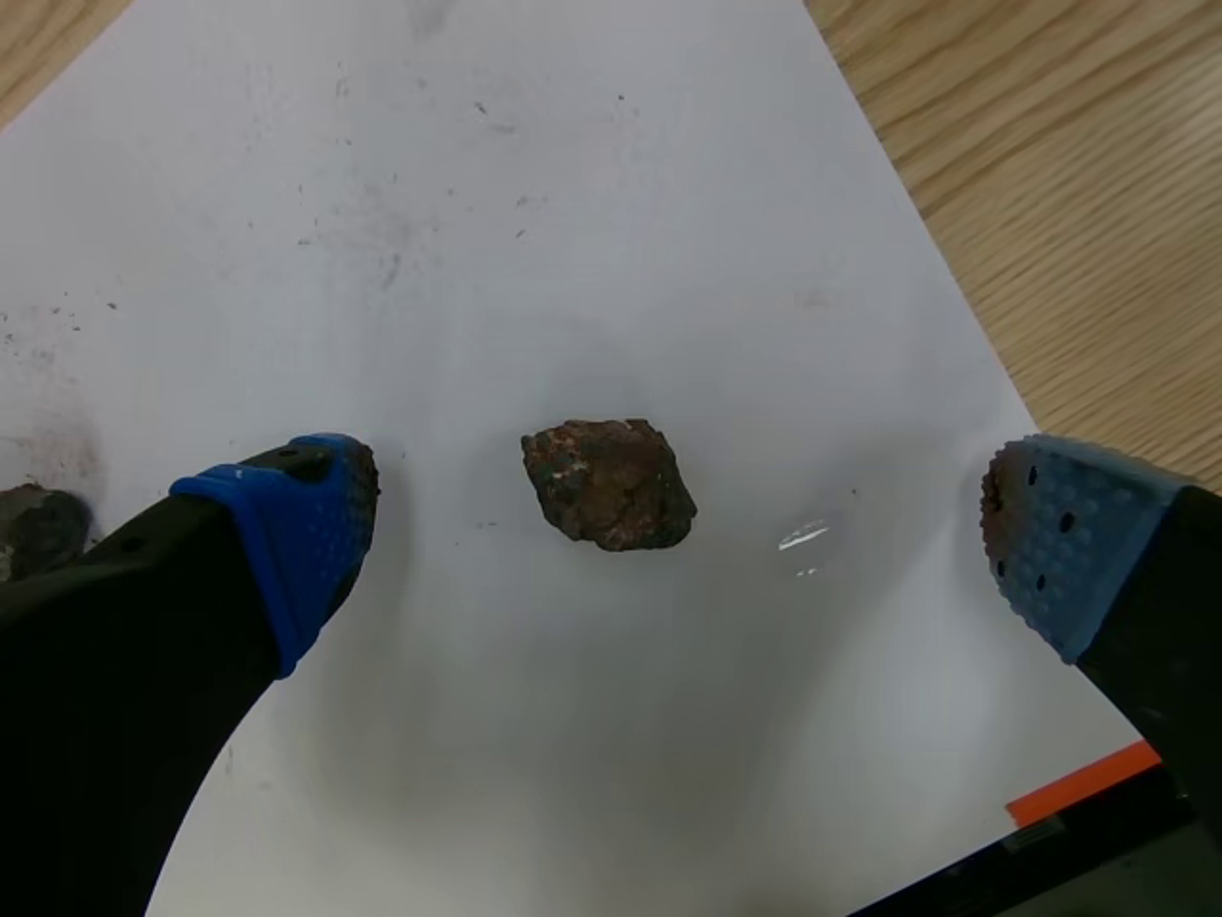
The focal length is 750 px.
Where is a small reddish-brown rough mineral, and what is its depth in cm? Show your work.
Pixel: (606, 484)
Edge pixels: (534, 488), (683, 483)
Size in pixels = √((683 - 534)² + (488 - 483)²) = 149 px
Real size ≈ 2.2 cm
Depth = focal length × real size / size in pixels = 750 × 2.2 / 149 = 11.1 cm
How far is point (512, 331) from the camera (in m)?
0.115
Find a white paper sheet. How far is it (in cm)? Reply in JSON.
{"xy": [575, 191], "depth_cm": 10.7}
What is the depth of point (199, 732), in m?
0.078
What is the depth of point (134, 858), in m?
0.068
